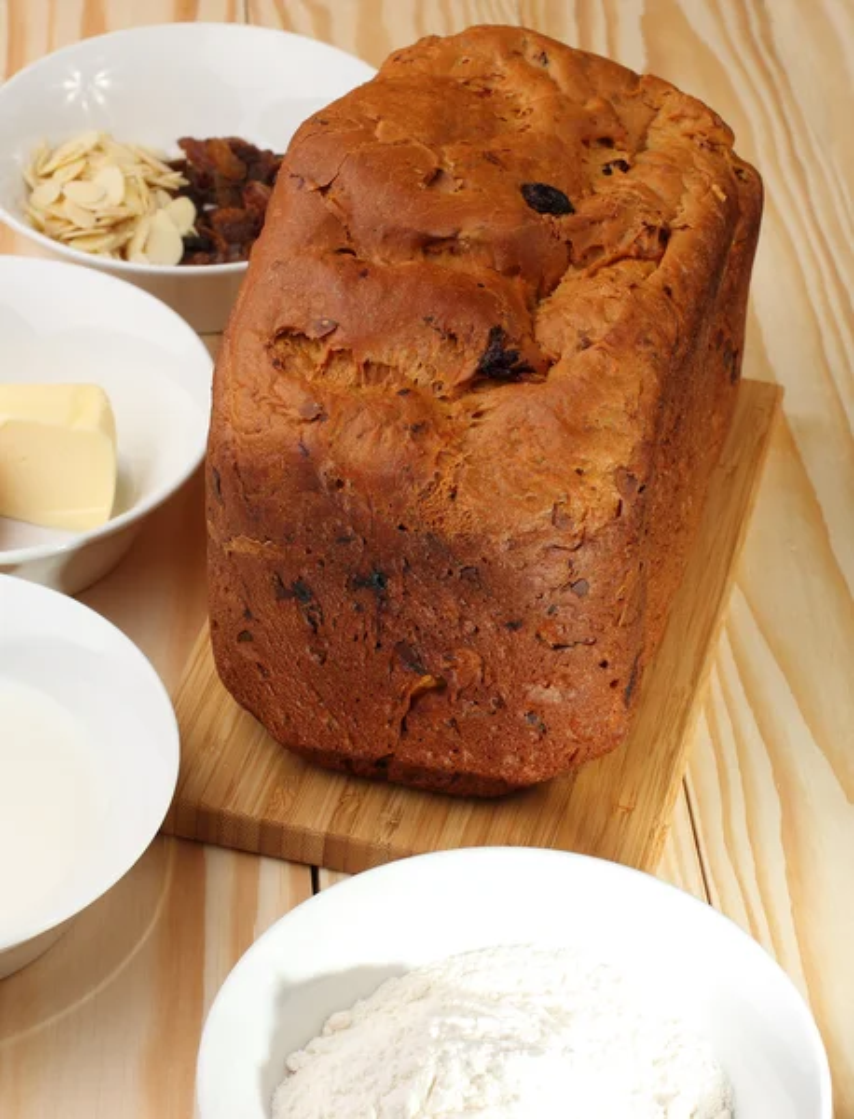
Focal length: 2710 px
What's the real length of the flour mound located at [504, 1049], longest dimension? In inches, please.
Probably 4.0 in.
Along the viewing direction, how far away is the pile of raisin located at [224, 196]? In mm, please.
The depth is 958 mm.
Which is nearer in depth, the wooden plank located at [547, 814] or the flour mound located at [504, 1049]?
It's the flour mound.
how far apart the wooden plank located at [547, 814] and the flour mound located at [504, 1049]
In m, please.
Roughly 0.135 m in a straight line.
